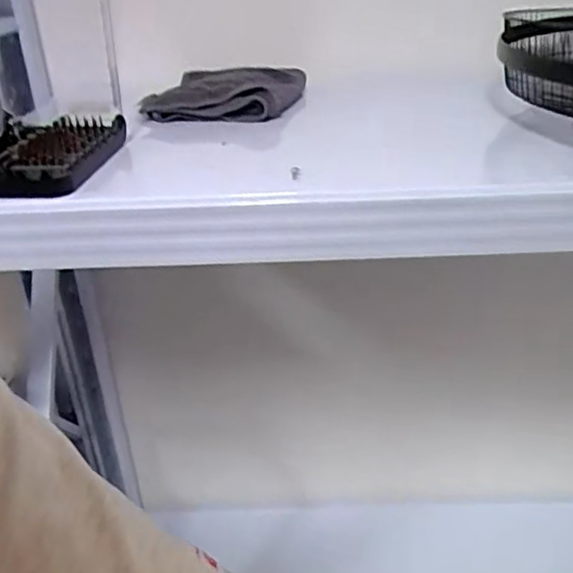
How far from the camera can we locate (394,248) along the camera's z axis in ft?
1.526

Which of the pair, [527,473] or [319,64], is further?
[527,473]

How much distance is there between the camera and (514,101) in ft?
2.047

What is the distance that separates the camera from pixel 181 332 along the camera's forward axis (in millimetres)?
1096

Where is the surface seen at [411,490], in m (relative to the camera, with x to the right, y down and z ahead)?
(0.241, 0.391, 1.177)

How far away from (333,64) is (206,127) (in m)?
0.196

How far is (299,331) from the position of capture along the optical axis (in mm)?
1063

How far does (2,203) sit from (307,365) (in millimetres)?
731

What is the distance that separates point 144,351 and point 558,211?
83.3cm

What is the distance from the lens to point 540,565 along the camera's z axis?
1131 mm

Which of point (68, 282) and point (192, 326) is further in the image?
point (192, 326)

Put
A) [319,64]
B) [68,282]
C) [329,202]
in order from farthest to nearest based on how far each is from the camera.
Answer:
[68,282] > [319,64] > [329,202]

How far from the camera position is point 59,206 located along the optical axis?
18.12 inches

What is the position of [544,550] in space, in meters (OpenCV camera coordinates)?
(0.477, 0.489, 1.134)

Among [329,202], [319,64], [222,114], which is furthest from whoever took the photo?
[319,64]

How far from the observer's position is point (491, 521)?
1137mm

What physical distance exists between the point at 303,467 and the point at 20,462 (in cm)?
97.7

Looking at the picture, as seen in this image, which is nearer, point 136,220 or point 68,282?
point 136,220

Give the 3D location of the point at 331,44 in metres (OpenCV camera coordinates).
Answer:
(0.052, -0.282, 0.715)

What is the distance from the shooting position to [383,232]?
0.458 metres

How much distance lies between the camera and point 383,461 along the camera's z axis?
1.186 metres

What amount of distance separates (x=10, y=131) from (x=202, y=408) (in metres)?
0.715

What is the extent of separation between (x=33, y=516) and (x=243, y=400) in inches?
36.00
